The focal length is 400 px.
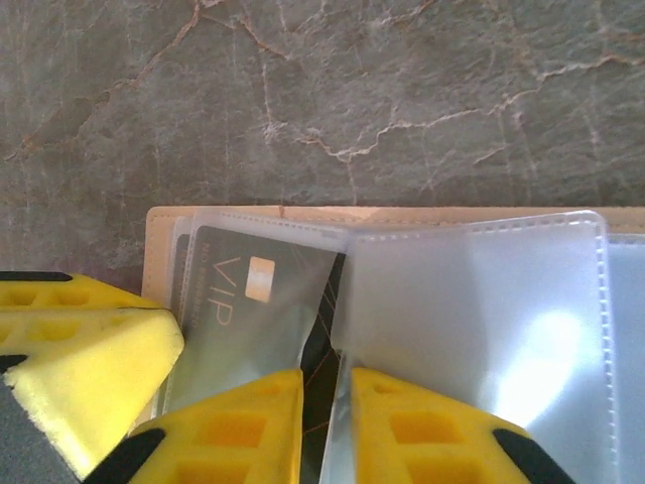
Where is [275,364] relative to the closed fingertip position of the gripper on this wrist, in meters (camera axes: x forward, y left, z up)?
(0.007, 0.013, 0.003)

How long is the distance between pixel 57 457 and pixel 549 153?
12.3cm

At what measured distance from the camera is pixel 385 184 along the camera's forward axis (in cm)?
9.3

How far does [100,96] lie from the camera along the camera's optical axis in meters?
0.16

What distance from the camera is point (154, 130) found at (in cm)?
13.8

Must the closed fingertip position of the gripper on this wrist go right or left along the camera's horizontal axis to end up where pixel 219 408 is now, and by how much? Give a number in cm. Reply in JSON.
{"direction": "left", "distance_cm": 2.0}

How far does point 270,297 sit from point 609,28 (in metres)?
0.09

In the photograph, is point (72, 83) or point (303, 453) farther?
point (72, 83)

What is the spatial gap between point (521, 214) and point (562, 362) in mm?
28

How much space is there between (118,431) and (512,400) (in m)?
0.09

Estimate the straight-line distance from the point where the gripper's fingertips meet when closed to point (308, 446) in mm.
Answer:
16

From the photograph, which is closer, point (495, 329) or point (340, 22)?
point (495, 329)

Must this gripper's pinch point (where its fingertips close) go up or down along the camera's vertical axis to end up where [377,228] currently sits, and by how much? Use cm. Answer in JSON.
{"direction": "up", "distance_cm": 3.8}

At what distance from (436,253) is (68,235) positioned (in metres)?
0.16

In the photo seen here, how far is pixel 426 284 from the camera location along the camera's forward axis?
7.9cm

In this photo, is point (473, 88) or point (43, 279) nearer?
point (473, 88)

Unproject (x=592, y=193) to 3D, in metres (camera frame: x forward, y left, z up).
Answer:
(0.072, -0.049, 0.008)

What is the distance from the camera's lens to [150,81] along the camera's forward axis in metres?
0.14

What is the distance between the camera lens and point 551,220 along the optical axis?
70 millimetres

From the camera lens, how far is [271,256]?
102 mm

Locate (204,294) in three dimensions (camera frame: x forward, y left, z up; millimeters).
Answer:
(117, 36, -17)

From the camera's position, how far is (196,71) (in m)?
0.13

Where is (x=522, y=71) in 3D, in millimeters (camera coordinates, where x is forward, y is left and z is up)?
(78, -39, 33)

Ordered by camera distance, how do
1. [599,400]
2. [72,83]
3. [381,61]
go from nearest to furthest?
[599,400] → [381,61] → [72,83]

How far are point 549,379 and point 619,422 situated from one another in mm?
12

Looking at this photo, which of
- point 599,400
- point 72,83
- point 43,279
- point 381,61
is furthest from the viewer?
point 72,83

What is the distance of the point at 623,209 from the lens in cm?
7.0
